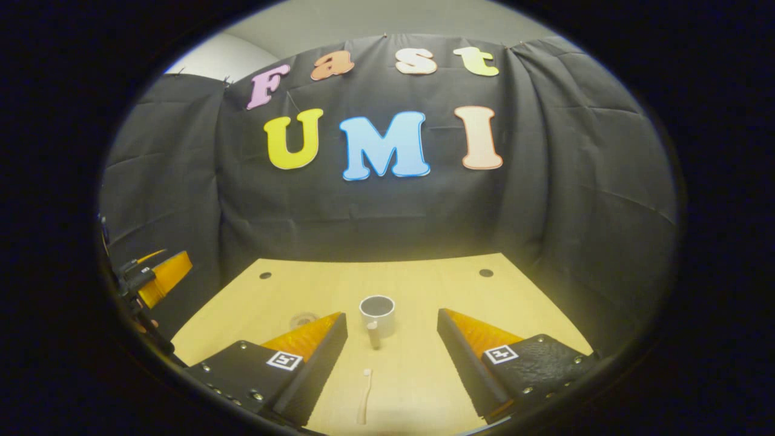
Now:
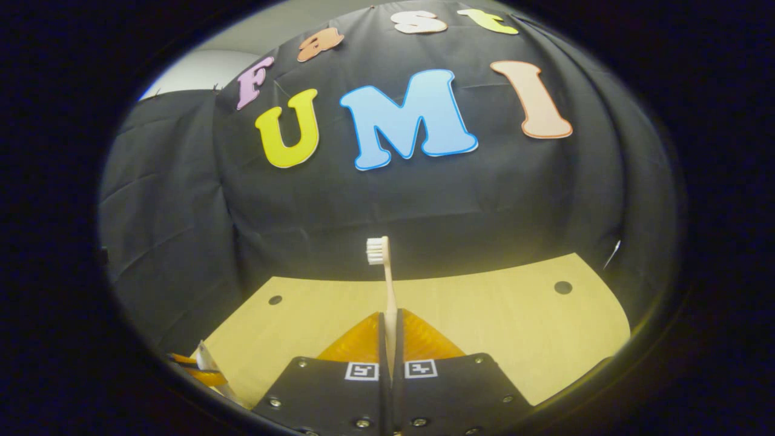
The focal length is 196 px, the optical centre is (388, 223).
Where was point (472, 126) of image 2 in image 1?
[429, 157]
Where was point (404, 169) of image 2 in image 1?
[377, 183]
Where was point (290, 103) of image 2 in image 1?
[299, 117]
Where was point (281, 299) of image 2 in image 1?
[270, 275]
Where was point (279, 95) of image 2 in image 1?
[289, 106]
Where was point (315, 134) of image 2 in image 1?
[315, 147]
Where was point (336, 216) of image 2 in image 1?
[322, 211]
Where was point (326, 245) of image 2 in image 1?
[309, 234]
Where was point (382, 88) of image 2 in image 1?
[373, 121]
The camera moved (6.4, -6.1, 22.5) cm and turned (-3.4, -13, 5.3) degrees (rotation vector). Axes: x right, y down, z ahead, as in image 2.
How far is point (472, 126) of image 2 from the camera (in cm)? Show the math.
Match in image 1: (429, 157)
Lens distortion: too large to triangulate
Depth by eye ≈ 41.4 cm
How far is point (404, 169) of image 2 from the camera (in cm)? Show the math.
Match in image 1: (377, 183)
Lens distortion: too large to triangulate
Depth by eye ≈ 51.4 cm
